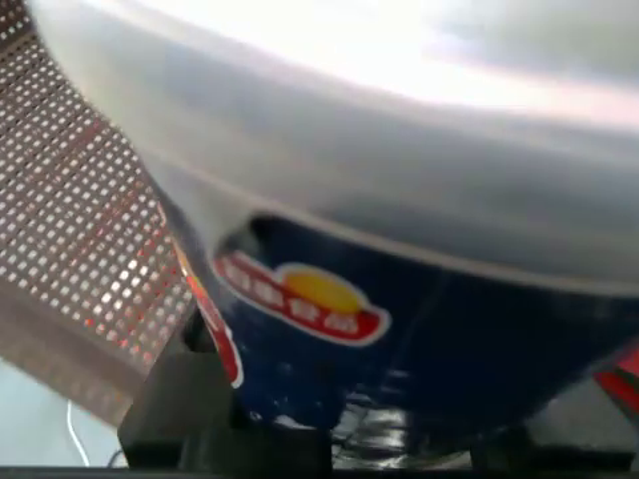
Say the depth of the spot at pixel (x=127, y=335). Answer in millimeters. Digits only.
342
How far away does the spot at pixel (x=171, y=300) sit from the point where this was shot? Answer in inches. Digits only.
14.2
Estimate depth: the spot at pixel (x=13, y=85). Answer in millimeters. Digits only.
411
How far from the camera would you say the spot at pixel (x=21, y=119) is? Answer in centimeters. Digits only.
40.0
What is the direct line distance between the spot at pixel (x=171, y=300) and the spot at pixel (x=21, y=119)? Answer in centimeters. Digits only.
22.6
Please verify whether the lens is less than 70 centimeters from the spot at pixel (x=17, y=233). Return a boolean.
true
